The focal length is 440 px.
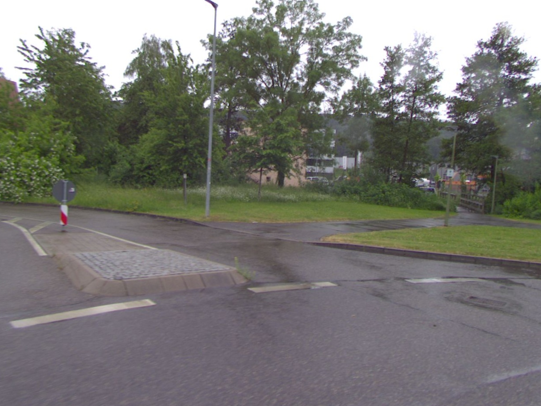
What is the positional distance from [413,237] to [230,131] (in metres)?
37.9

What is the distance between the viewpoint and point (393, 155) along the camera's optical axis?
119 feet

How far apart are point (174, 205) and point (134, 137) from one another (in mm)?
21949

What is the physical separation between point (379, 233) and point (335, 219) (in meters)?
4.84

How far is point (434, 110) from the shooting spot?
35941 millimetres

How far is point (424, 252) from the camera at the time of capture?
10737mm

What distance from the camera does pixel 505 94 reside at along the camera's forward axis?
40.1 metres

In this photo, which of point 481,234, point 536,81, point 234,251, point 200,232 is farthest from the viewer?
point 536,81

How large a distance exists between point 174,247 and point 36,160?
1426 cm

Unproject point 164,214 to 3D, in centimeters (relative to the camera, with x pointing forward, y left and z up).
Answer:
(1720, 423, -42)

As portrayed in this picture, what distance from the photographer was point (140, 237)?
10.9m

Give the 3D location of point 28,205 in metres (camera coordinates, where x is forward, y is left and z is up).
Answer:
(18.49, 10.61, -0.12)

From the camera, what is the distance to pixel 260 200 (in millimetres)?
25277

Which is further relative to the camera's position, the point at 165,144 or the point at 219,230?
the point at 165,144

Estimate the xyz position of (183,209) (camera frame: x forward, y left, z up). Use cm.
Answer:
(1879, 376, -25)

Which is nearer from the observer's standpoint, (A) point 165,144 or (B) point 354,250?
(B) point 354,250

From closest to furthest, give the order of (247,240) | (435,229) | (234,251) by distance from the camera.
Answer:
1. (234,251)
2. (247,240)
3. (435,229)

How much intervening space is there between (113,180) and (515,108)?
29.7 meters

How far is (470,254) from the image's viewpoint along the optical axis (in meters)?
10.3

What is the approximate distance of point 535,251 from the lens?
36.3 ft

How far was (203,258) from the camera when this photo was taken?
8.35 m

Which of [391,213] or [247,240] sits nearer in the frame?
[247,240]

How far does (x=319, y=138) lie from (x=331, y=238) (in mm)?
20085
